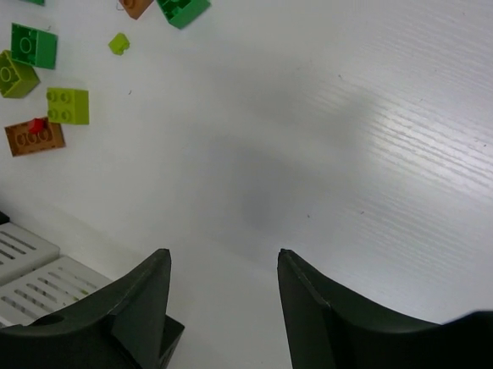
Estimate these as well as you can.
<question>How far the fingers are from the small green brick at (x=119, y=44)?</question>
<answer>0.230 m</answer>
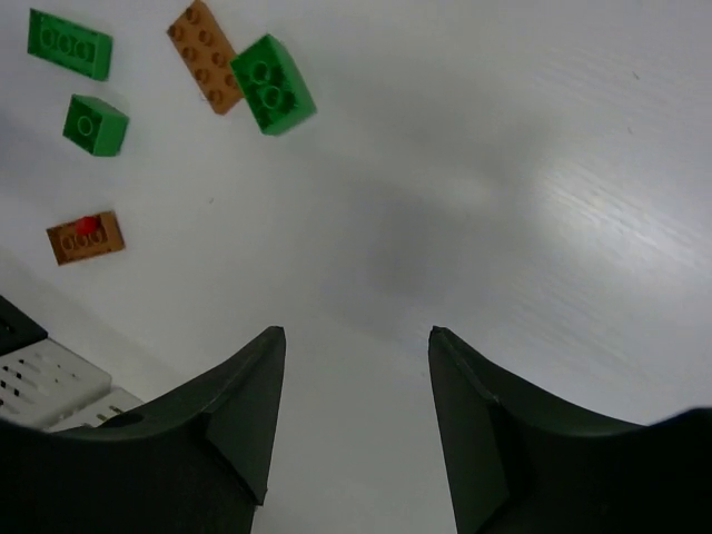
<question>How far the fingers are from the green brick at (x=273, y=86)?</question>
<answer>0.178 m</answer>
